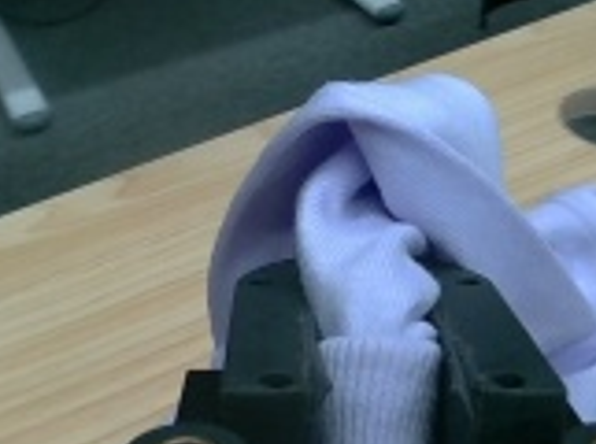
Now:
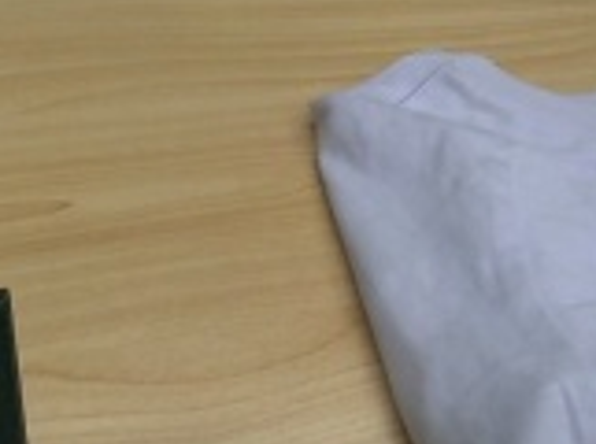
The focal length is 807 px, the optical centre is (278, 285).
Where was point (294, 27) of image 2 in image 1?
[70, 362]
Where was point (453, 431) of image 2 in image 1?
out of view
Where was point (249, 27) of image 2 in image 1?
[19, 380]
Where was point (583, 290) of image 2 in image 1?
out of view
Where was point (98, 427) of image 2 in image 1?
out of view
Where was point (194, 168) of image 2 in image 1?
out of view
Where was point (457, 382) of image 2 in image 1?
out of view
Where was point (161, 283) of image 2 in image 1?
out of view
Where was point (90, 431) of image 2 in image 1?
out of view
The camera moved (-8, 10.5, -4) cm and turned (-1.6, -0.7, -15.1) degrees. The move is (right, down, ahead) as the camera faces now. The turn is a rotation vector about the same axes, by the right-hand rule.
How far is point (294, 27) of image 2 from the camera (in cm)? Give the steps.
Match in image 1: (70, 362)
Lens distortion: small
Corrected for the turn = (70, 362) rotated by (1.6, 0.7, 15.1) degrees = (71, 284)
Disparity in y = 284 − 27 = 257 px
Pixels from centre = 284 − 285 = -1 px
Depth = (focal length × move down − pixels from centre × move ahead) ÷ disparity = (807 × 10.5 − (-1) × (-4)) ÷ 257 = (8473.5 − 4) ÷ 257 = 8469.5 ÷ 257 = 33.0 cm
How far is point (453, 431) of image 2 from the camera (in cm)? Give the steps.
Match in image 1: out of view, so can't triangulate
Estimated depth ≈ 19.2 cm
